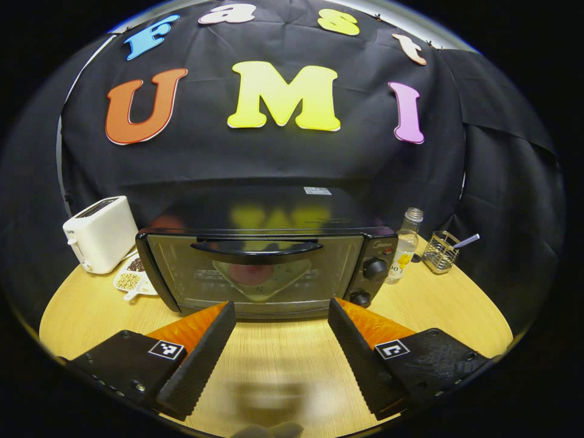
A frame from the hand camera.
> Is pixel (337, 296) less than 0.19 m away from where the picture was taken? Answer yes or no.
No.
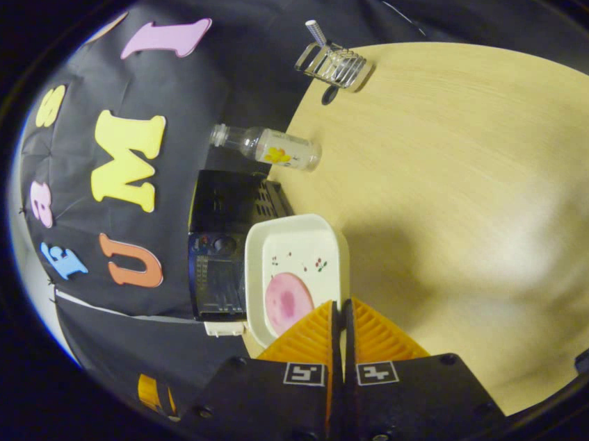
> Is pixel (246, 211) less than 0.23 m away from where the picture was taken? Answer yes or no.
No.
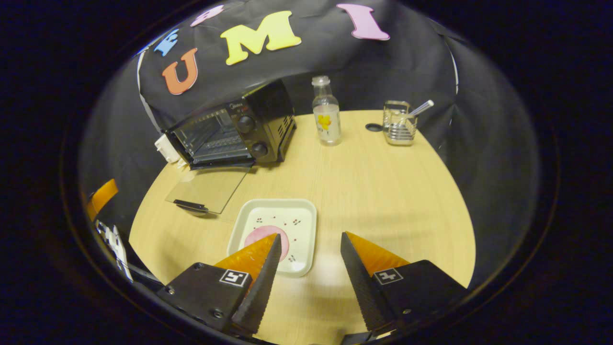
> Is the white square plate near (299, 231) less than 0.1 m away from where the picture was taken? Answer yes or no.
No.
